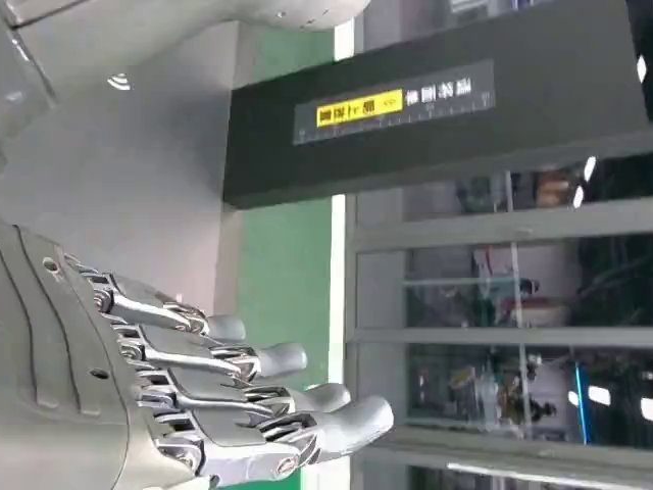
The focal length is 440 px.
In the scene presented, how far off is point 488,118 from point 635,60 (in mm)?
116

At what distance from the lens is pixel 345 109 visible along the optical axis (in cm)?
47.1

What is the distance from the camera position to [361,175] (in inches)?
17.51

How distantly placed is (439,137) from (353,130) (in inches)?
3.46

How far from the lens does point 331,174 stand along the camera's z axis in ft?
1.50

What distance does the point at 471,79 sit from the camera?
1.407 feet

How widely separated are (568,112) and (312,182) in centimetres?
23.6

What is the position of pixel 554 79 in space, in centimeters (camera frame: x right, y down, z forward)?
(19.8, -14.5, 40.1)

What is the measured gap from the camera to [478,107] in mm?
420

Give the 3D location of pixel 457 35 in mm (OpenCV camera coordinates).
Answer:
(128, -207, 446)

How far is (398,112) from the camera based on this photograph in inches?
17.63

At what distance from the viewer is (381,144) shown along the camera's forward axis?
44.6cm

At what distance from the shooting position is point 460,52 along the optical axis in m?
0.44

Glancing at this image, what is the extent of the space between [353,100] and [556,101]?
188 mm

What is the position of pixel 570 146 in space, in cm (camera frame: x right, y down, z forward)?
(20.3, -8.2, 38.4)

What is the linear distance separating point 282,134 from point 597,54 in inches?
11.81

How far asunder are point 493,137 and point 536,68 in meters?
0.07

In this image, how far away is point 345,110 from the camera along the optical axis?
471mm
